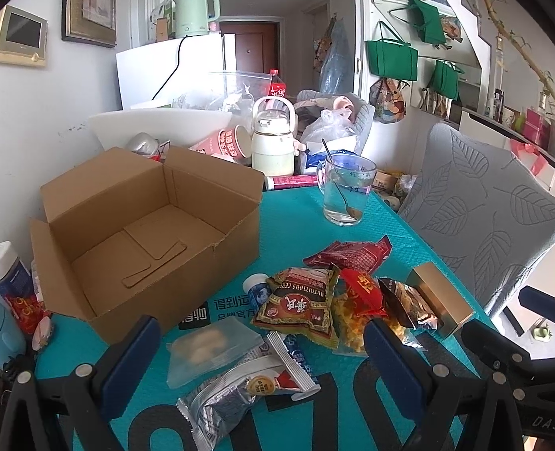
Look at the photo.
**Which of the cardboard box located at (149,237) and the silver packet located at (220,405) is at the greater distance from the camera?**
cardboard box

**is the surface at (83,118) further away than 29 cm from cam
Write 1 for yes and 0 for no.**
1

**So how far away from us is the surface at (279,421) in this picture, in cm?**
17

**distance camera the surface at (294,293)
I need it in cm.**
21

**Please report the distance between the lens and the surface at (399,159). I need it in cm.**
211

